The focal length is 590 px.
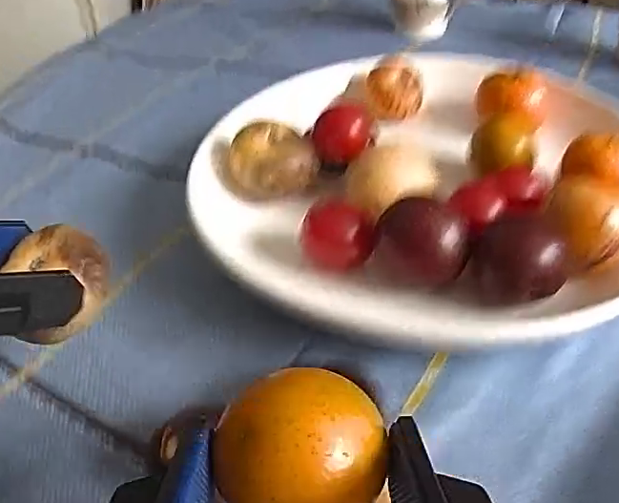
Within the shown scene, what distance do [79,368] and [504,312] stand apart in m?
0.18

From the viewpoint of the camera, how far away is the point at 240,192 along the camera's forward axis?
305mm

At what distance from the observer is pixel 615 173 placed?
24.9 cm

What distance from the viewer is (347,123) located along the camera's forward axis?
11.32 inches

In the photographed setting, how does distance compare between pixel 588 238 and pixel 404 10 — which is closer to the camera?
pixel 588 238

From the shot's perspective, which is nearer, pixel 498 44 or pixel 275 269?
pixel 275 269

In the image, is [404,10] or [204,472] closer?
[204,472]

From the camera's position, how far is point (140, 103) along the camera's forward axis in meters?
0.47

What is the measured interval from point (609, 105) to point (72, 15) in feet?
5.02

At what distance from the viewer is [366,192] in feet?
0.89

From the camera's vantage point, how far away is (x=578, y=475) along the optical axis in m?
0.18

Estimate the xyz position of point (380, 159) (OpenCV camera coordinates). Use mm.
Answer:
(33, -44, 276)

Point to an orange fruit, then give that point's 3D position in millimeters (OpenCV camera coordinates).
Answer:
(300, 462), at (-2, 42, 112)

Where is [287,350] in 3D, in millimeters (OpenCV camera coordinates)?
(-9, 41, 240)

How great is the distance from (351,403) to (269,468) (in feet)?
0.07

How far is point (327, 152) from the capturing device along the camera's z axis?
0.964ft

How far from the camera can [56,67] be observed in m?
0.56

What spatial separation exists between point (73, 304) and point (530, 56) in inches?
17.77
